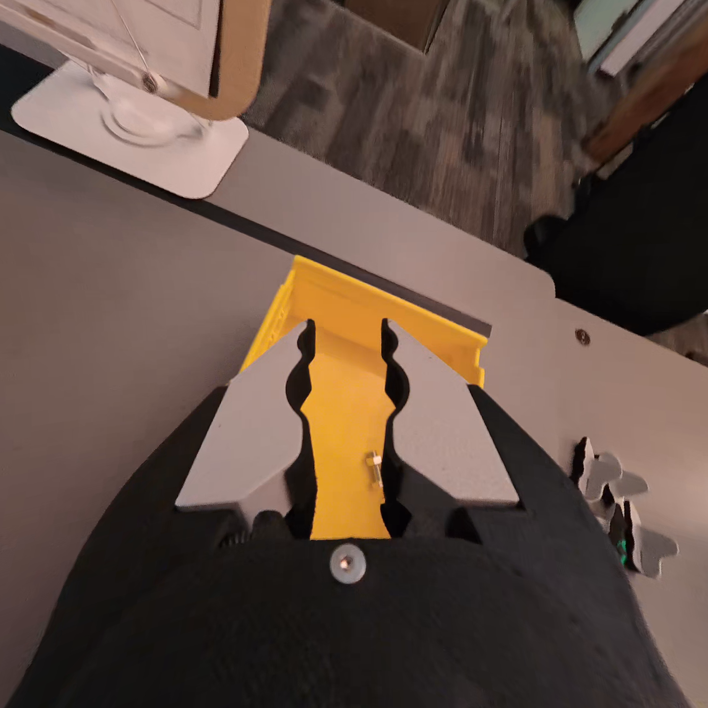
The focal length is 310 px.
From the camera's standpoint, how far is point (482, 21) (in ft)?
8.122

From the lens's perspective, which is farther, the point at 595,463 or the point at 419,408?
the point at 595,463

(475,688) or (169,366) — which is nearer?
(475,688)

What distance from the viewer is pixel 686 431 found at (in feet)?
1.857

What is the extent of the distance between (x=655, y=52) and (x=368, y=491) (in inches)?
197.45

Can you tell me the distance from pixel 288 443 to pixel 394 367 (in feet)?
0.148

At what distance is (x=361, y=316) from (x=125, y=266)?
0.263m

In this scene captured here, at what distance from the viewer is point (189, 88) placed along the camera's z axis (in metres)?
0.253

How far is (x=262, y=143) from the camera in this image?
0.445m

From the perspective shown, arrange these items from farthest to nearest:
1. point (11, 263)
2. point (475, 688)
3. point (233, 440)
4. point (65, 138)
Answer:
1. point (65, 138)
2. point (11, 263)
3. point (233, 440)
4. point (475, 688)

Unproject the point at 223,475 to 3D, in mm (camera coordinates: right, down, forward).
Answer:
(-29, 27, 69)

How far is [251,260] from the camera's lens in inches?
15.01

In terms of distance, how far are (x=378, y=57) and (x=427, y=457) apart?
2583mm

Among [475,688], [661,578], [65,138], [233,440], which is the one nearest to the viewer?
[475,688]

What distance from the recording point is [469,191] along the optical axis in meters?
1.694

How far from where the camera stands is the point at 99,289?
317mm

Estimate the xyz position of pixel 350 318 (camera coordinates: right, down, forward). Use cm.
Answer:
(-0.4, -4.0, 34.5)

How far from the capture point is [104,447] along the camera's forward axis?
27.8 cm

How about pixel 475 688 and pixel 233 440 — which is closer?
pixel 475 688

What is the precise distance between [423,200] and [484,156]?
0.673 m

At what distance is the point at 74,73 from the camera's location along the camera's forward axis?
382mm

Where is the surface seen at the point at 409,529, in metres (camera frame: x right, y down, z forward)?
(0.010, 0.033, 0.059)

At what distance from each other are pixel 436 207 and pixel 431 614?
1.765 meters
